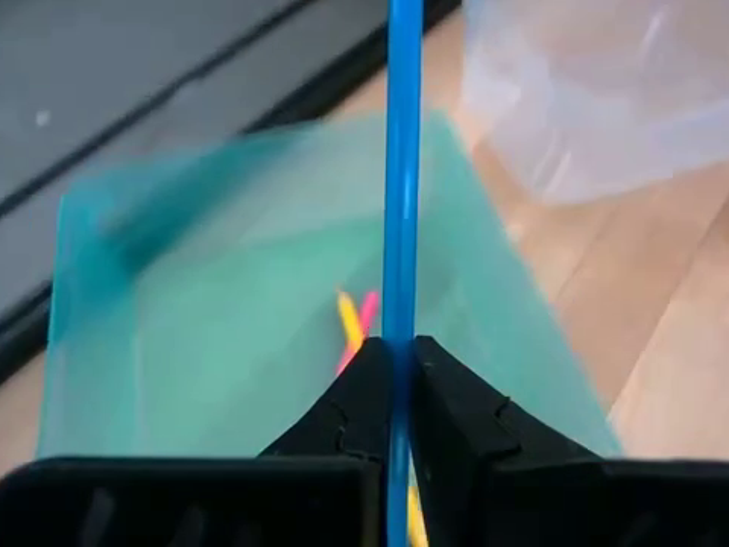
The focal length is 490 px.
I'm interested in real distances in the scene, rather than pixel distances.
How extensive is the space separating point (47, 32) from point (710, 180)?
2.216 m

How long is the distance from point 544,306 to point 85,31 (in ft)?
6.981

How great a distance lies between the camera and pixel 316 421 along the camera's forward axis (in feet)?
0.223

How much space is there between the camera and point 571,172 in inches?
10.72

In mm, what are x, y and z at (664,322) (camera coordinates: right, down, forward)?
(152, 25, 252)

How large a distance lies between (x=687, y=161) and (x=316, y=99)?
23.2cm

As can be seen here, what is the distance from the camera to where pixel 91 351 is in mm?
207

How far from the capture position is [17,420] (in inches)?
8.89

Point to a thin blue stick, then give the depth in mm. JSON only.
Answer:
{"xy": [401, 152], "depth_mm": 98}

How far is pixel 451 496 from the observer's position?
6.7cm

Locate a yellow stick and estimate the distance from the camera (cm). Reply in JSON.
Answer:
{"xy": [348, 318], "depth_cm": 24.9}

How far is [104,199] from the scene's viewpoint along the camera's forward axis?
0.768 ft

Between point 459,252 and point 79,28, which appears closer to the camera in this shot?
point 459,252

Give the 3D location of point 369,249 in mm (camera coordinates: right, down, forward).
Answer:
(3, -13, 280)

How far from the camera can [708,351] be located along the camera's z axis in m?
0.243

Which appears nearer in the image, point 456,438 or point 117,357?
point 456,438

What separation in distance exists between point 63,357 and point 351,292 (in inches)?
5.40

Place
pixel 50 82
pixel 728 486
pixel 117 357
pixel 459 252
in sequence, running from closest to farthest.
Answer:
pixel 728 486
pixel 117 357
pixel 459 252
pixel 50 82

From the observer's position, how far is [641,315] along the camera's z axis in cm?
25.5
